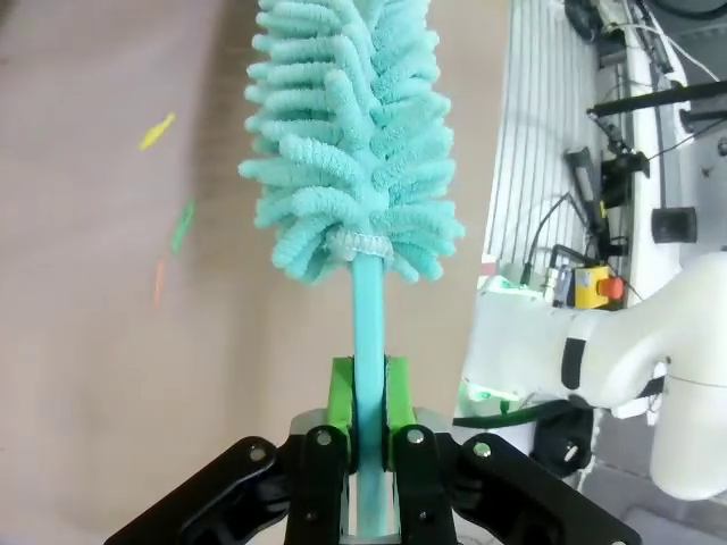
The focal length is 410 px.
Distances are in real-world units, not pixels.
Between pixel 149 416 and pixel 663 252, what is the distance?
102.0cm

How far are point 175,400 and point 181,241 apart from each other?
4.13 inches

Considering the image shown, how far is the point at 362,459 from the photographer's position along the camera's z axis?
12.9cm

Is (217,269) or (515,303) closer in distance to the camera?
(217,269)

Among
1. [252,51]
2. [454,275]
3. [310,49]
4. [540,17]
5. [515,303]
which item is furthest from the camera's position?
[540,17]

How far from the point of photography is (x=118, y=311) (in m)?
0.226

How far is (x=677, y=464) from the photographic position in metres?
0.296

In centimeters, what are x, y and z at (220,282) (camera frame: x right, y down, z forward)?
(-9.4, 0.2, 26.2)

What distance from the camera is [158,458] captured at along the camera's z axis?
0.784ft

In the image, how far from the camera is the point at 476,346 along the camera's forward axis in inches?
20.89

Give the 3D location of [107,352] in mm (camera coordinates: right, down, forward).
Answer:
(-161, 46, 222)

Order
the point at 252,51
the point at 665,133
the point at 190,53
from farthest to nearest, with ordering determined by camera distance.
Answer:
the point at 665,133, the point at 252,51, the point at 190,53

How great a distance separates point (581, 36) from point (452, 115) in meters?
0.734

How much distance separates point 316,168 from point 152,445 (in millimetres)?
225

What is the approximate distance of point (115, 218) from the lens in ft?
0.729

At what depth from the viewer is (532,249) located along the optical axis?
64.5 centimetres

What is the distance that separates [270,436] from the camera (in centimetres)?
28.4

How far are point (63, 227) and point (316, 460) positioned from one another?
0.216 metres

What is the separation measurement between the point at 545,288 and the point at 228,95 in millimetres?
585

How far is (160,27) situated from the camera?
22.3 centimetres

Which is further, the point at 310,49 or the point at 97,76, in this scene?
the point at 97,76

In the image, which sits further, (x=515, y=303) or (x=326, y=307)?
(x=515, y=303)

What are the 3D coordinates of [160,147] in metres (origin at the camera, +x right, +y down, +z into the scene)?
(-0.130, -0.085, 0.234)
